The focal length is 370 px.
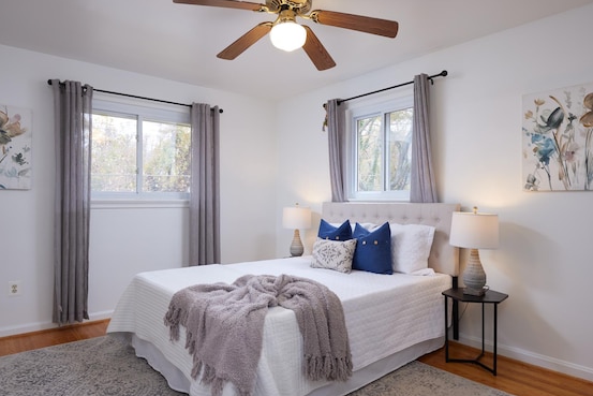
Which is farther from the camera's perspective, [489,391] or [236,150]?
[236,150]

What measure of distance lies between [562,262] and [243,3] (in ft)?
8.84

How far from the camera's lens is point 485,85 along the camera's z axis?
9.82ft

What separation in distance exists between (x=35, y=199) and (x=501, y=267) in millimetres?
4065

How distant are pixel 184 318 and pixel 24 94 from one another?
8.97 ft

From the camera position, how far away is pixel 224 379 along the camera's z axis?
1713 mm

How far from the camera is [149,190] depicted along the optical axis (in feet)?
13.7

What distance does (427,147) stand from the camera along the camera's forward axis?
10.6 feet

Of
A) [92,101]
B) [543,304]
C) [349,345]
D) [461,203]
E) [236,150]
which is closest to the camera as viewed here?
[349,345]

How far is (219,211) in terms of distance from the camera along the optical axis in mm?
4386

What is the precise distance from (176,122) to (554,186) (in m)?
3.73

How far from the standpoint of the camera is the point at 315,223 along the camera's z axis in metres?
4.45

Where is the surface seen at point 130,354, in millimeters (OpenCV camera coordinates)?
(-1270, 1200, 2870)

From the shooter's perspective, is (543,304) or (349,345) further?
(543,304)

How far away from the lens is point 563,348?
254cm

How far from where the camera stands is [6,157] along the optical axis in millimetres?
3335

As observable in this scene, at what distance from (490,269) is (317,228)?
1983 millimetres

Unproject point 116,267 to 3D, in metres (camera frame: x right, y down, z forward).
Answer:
(-1.83, 0.71, 3.85)

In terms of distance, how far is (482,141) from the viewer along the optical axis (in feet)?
9.89

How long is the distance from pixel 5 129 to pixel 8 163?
298 millimetres

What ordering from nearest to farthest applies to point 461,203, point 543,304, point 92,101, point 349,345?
point 349,345 < point 543,304 < point 461,203 < point 92,101

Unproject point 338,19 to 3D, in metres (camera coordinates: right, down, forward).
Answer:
(0.25, -1.04, 2.20)

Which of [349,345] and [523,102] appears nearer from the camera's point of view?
[349,345]
